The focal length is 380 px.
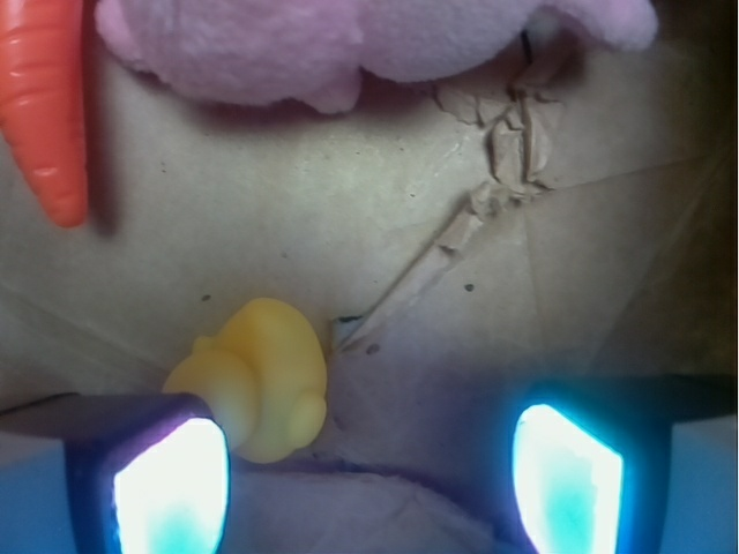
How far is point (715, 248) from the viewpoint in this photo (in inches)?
3.28

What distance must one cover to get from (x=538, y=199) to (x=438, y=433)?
0.202 feet

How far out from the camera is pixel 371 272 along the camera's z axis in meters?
0.087

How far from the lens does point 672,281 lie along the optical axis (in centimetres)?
8.7

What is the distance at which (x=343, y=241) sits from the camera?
0.086m

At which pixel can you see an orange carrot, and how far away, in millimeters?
(47,103), 57 millimeters

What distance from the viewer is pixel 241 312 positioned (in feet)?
0.279

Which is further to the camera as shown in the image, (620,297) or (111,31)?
(620,297)

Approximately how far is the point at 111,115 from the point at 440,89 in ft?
0.232

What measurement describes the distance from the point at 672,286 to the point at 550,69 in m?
0.059

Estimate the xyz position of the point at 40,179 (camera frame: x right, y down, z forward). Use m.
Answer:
(-0.052, -0.017, 0.060)

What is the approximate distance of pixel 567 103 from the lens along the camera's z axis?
0.268 ft

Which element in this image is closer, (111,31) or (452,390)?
(111,31)

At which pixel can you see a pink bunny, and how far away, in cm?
[346, 47], 5.3 cm

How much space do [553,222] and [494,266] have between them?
0.017 metres

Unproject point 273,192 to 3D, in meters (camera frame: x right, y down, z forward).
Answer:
(-0.017, -0.020, 0.083)

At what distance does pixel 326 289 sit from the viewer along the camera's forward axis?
8.7 centimetres

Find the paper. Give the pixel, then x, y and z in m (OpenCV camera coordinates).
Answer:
(491, 174), at (0.032, -0.024, 0.086)

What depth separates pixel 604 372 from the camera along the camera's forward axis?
0.093 metres

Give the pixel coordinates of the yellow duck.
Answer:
(259, 379)
